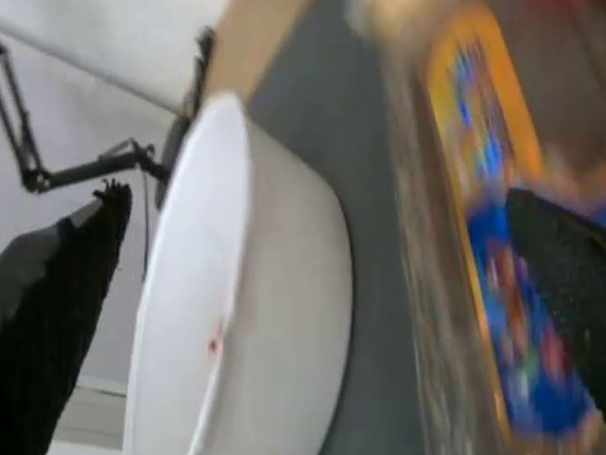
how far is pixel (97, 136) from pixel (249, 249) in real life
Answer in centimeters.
~88.1 cm
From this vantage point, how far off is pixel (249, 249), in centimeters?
~24.5 cm
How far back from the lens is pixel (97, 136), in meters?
~0.992 m
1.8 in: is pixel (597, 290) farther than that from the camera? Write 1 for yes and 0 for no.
1
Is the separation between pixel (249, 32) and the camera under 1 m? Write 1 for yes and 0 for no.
1
